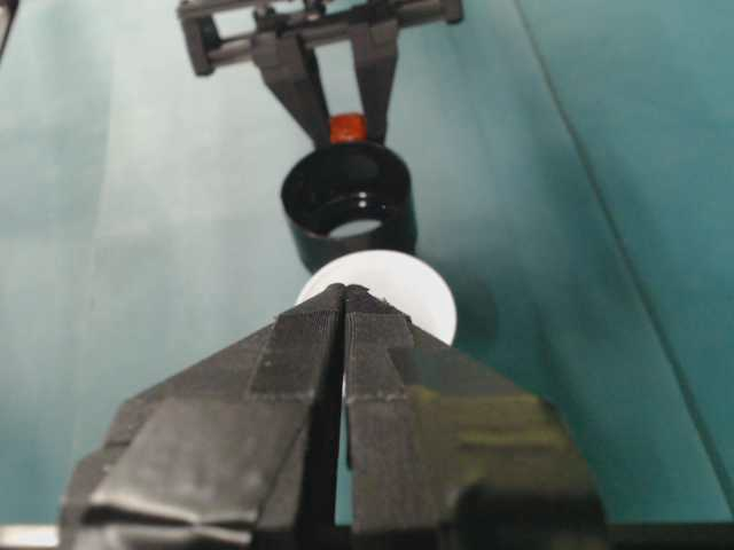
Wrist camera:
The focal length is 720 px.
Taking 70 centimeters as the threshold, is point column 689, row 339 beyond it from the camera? No.
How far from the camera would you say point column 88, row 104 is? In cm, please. About 59.5 centimeters.
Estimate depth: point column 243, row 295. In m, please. About 0.454 meters.
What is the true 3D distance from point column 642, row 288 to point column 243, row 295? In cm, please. About 24.1 centimeters.
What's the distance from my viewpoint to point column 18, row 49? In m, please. About 0.661 meters.
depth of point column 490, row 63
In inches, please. About 21.6 inches.
